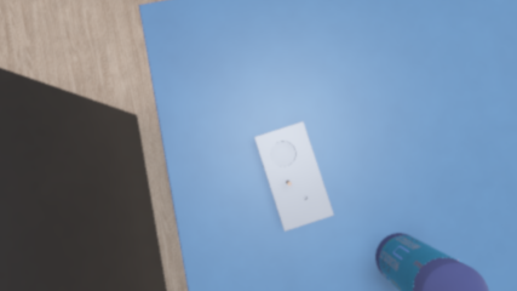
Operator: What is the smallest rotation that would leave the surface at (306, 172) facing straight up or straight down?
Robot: 0°.
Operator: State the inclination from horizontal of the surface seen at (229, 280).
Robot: 0°.
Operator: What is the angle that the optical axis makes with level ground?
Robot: 88°.
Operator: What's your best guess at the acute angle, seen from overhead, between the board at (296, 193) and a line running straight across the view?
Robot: 72°.
